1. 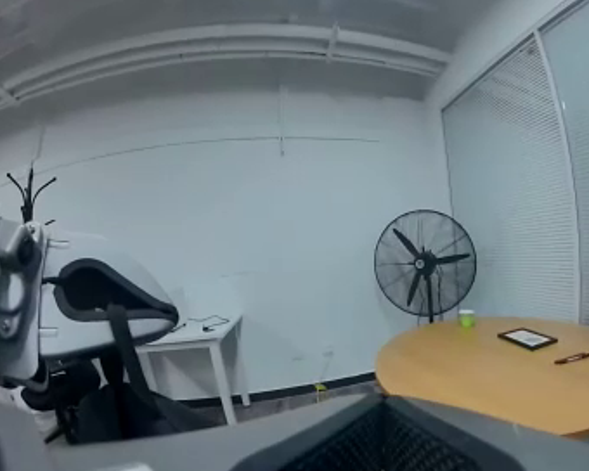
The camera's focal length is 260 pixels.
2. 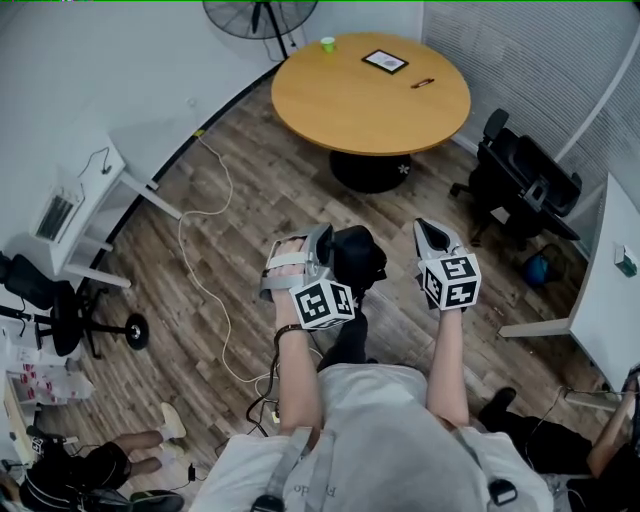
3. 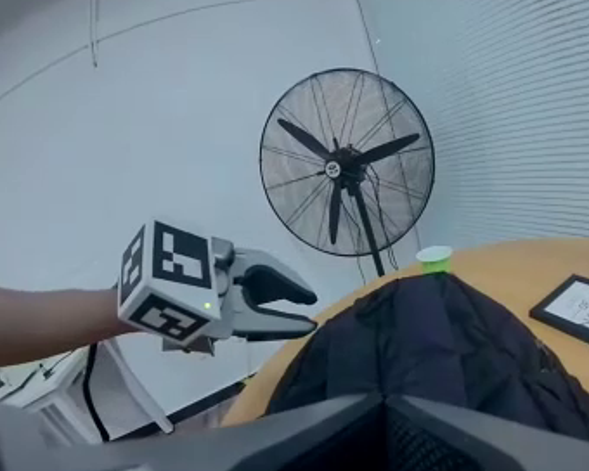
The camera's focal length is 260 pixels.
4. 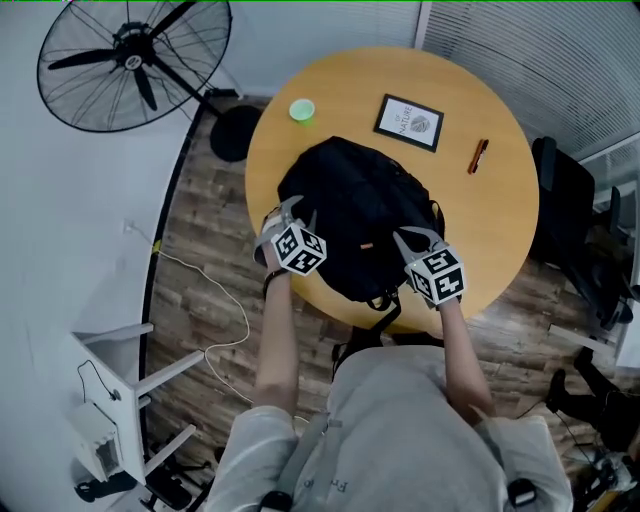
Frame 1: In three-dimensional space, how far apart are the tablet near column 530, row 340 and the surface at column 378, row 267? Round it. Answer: Roughly 4 feet.
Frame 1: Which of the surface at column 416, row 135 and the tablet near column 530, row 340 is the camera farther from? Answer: The surface at column 416, row 135.
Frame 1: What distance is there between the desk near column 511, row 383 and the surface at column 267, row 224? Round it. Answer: Approximately 6 feet.
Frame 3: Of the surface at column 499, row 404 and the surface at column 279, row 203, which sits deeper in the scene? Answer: Looks like the surface at column 279, row 203.
